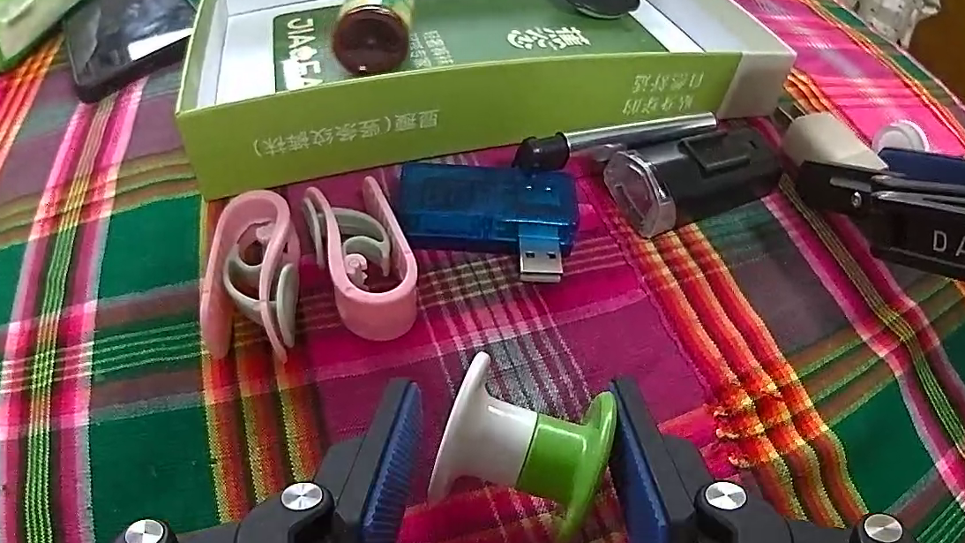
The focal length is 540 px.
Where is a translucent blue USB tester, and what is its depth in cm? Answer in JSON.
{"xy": [447, 207], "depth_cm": 15.2}
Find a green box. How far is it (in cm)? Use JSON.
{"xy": [266, 107], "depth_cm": 14.2}
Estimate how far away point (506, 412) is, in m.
0.101
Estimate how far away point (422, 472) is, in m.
0.117
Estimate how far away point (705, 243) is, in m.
0.174
